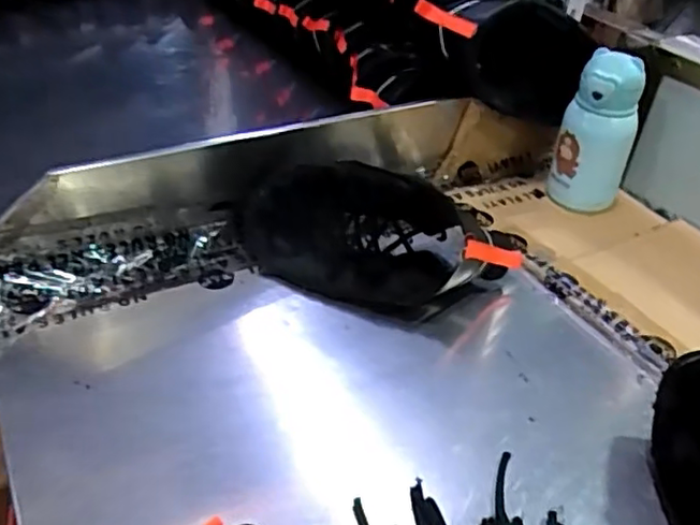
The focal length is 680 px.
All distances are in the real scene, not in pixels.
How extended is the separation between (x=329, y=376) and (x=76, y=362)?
19.8 cm

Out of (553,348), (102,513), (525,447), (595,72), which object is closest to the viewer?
(102,513)

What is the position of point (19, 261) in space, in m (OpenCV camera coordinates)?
(-0.283, -0.001, 0.594)

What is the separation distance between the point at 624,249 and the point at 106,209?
0.500 meters

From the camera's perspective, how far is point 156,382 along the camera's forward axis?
0.532 meters

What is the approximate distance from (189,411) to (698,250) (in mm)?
536

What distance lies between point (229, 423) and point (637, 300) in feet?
1.284

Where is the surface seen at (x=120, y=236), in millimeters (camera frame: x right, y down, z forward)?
(-208, -24, 625)

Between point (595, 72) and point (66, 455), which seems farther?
point (595, 72)

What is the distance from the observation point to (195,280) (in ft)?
2.045

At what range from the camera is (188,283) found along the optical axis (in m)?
0.619

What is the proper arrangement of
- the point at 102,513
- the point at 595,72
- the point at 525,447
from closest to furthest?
the point at 102,513
the point at 525,447
the point at 595,72

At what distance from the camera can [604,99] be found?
674mm

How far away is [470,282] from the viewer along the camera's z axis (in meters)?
0.628

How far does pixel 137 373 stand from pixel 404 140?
0.366m

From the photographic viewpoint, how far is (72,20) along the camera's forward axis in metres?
1.165

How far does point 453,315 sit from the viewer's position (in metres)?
0.627

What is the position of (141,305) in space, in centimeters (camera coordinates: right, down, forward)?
(-18.0, 3.7, 59.5)

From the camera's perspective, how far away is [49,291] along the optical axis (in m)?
0.599

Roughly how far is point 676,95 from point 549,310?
307mm

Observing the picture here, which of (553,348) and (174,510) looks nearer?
(174,510)

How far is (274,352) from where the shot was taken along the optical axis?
566mm
